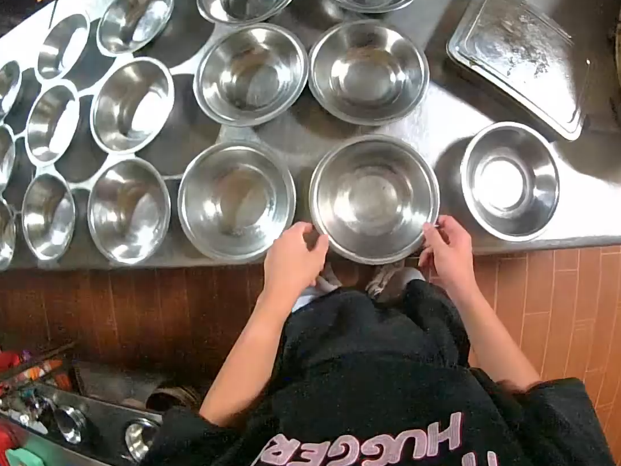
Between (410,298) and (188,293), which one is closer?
(410,298)

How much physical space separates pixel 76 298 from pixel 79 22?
1.403 metres

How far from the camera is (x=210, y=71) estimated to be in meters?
0.569

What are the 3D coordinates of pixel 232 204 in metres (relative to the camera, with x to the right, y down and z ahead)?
(-0.136, -0.050, 0.604)

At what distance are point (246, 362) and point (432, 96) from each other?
20.84 inches

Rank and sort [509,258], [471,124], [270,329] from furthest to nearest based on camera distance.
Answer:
1. [509,258]
2. [471,124]
3. [270,329]

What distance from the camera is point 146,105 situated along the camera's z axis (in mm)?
612

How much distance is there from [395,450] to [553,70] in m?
0.646

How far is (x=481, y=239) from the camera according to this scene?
590 mm

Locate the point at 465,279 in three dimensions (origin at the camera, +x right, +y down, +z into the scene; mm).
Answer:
(215, 63, 455)

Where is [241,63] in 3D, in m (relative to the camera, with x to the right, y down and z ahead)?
(-0.124, -0.308, 0.580)

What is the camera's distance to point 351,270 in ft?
4.714

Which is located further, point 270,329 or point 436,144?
point 436,144

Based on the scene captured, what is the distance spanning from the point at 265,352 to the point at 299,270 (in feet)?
0.380

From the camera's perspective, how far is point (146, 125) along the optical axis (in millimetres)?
608

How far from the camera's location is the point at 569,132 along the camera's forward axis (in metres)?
0.482

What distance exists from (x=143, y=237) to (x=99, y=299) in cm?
125.6

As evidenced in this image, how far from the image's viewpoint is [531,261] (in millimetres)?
1285

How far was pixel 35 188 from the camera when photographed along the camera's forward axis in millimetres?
613

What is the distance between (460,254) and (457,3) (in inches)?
19.83

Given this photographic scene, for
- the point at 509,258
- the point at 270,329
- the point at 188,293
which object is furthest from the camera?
the point at 188,293

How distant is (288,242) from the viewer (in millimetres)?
489

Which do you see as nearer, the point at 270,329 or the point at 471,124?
the point at 270,329
